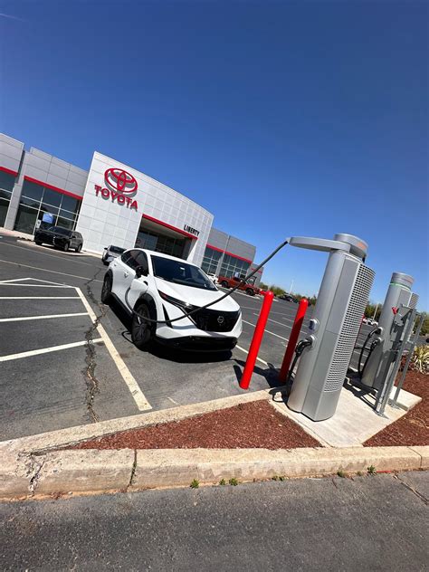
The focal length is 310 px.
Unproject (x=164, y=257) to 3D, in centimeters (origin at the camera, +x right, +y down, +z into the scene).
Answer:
(-106, -60, 643)

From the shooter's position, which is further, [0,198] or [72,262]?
[0,198]

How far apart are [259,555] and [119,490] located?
1072mm

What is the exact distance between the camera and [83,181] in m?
28.4

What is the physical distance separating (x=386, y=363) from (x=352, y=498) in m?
3.05

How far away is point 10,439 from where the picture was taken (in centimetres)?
248

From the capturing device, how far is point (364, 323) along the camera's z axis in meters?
47.3

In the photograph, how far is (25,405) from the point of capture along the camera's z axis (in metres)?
3.00

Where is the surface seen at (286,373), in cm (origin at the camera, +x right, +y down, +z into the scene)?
(131, 159, 556)

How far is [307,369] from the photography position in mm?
4086

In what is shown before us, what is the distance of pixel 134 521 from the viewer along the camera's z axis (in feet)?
6.70

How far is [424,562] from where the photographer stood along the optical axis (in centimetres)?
230

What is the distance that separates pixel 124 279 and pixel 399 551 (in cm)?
576

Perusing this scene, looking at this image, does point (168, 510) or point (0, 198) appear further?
point (0, 198)

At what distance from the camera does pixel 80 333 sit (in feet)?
17.6

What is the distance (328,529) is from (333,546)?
15 centimetres

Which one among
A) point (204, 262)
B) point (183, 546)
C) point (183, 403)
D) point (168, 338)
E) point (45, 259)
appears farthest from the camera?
point (204, 262)

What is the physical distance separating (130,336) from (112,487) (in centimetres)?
364

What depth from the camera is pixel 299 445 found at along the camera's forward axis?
3.30m

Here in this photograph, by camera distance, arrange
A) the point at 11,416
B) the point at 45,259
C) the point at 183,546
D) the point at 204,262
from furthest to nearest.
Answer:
the point at 204,262 → the point at 45,259 → the point at 11,416 → the point at 183,546

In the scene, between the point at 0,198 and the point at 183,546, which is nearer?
the point at 183,546

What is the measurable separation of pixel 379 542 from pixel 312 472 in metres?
0.76

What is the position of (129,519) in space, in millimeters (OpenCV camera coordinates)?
(-570, 1569, 2057)
